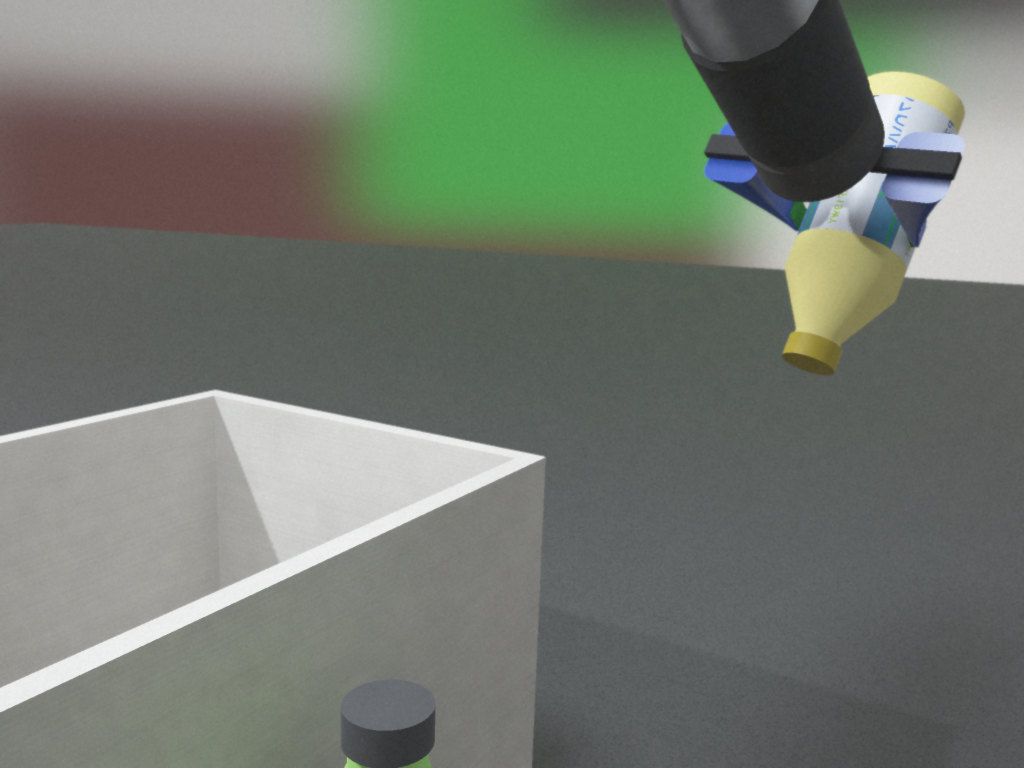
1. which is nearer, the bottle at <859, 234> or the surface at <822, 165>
The surface at <822, 165>
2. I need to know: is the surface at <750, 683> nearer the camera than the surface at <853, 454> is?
Yep
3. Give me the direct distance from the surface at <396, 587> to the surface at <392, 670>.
1.5 inches
